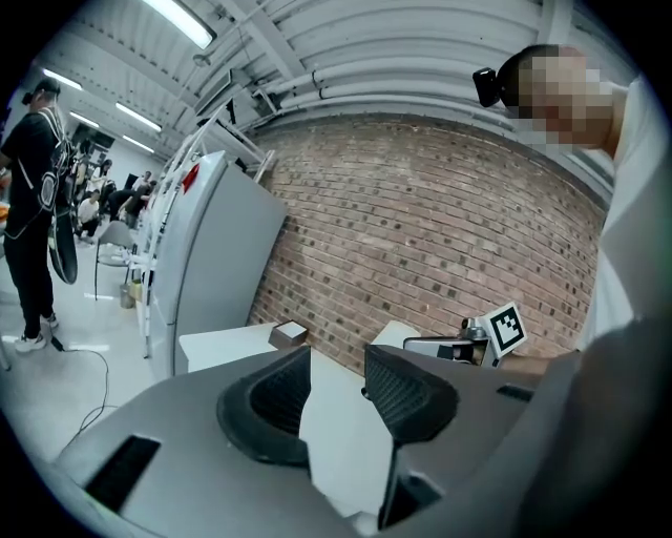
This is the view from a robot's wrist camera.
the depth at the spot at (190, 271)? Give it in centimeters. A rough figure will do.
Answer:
58 centimeters
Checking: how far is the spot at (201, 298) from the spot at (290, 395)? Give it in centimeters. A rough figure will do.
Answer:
91 centimeters
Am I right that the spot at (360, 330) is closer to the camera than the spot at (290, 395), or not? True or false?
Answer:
False
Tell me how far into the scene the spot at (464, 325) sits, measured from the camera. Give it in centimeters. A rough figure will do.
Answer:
22 centimeters
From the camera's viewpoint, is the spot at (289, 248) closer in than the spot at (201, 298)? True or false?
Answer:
False
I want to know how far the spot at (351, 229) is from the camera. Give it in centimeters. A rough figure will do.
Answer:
90 centimeters
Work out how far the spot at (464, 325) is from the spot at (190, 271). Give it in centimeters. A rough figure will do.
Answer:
97 centimeters
